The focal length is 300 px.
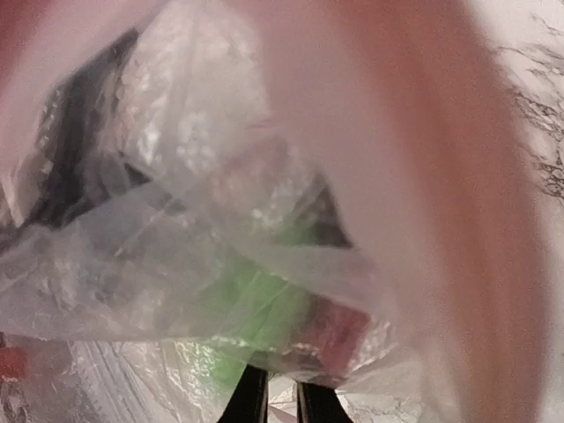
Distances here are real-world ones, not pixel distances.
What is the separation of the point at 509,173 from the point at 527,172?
13 millimetres

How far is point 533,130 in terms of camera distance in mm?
140

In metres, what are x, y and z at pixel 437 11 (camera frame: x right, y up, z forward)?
(0.127, 0.155, 0.180)

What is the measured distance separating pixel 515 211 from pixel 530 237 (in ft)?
0.060

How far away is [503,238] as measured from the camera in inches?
5.62

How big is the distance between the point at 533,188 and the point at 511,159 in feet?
0.074

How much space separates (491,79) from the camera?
0.157m

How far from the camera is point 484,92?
0.159 m

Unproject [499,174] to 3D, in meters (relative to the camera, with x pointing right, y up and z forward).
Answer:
(0.136, 0.021, 0.149)

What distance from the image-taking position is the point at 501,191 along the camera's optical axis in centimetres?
14.7

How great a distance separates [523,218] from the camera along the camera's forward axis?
0.454 ft

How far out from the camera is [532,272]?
0.130 m

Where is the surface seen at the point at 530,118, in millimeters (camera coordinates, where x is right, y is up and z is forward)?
(164, 58, 141)

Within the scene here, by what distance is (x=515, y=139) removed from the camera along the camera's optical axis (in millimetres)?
146

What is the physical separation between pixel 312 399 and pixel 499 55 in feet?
0.765

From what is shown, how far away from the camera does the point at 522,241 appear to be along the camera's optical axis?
13.7cm
